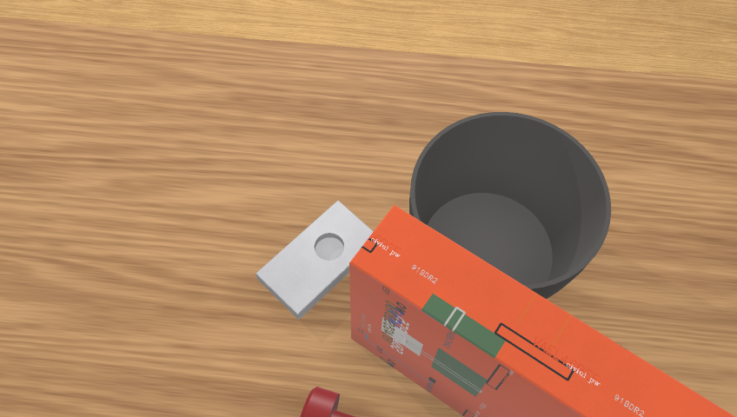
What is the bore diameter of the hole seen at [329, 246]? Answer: 1.9 centimeters
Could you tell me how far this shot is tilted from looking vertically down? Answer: 27°
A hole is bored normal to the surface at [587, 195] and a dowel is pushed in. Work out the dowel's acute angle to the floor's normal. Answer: 85°
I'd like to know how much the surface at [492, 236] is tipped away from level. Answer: 0°
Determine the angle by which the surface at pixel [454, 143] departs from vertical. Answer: 4°
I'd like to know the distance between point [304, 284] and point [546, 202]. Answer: 16.6 centimeters
